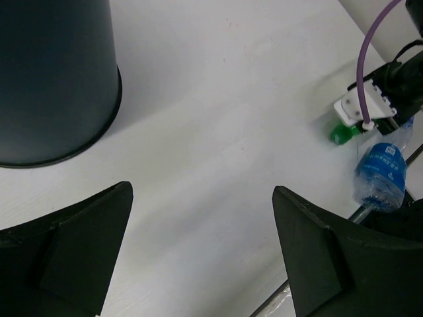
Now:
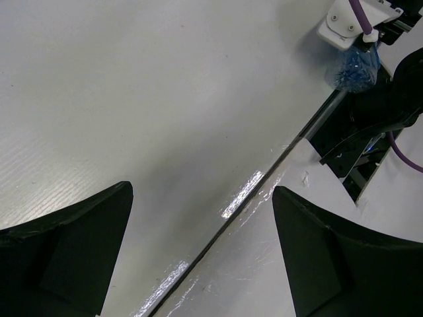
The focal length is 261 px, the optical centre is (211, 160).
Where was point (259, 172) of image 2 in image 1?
hidden
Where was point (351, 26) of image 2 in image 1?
moved
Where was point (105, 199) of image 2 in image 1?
on the gripper
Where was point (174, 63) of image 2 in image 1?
[233, 177]
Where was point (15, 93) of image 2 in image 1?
hidden
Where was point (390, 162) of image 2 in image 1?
hidden
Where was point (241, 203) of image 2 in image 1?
[270, 296]
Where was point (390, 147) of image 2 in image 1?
hidden
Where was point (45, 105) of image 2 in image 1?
[141, 201]
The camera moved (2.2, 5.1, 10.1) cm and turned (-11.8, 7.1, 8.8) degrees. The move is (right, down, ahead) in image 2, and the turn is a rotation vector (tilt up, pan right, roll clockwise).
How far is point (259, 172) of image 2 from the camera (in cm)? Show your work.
Same point in image 1: hidden, so can't triangulate
Depth by eye ≈ 30.9 cm
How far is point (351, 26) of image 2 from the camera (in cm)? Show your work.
Same point in image 1: it moved, so can't triangulate
Depth by eye ≈ 27.4 cm
